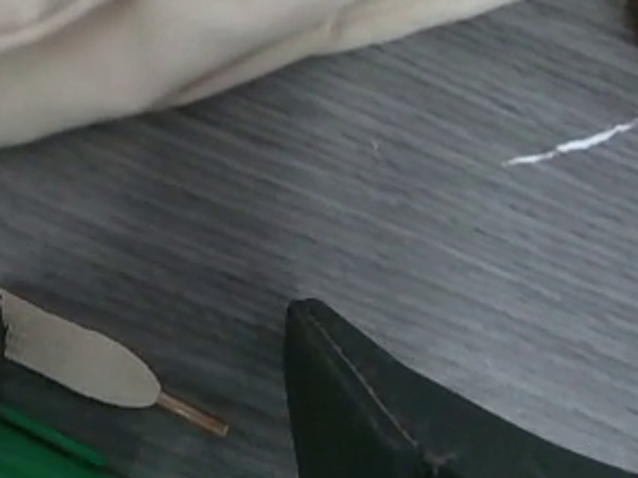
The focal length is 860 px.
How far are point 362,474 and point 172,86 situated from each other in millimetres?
61

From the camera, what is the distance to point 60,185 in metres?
0.146

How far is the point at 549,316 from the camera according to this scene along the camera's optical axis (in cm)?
16.4

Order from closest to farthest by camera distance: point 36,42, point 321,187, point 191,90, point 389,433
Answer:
point 389,433 < point 36,42 < point 191,90 < point 321,187

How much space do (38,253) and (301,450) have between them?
0.184 ft

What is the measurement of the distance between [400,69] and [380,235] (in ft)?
0.098

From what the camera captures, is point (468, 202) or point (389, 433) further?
point (468, 202)

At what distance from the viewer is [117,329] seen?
14.9cm

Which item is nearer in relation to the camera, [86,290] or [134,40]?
[134,40]

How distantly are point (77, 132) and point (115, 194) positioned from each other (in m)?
0.013

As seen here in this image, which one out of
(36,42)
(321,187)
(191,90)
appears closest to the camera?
(36,42)

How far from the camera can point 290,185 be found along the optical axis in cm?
15.5

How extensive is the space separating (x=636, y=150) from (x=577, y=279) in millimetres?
26

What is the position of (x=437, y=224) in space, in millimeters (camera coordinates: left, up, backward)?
(-20, 3, -160)

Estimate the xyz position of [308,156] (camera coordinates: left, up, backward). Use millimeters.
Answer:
(2, 15, -155)

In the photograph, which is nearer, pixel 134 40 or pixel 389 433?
pixel 389 433

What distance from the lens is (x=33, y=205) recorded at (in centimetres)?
14.6

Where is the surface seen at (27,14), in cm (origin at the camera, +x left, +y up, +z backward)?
(3.7, 2.9, -10.4)

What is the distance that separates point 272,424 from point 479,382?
3.8cm

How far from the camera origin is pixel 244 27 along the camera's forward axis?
0.122 meters

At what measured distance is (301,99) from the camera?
0.507ft

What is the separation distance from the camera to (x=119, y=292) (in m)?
0.149

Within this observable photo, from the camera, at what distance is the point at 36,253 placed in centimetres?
14.6
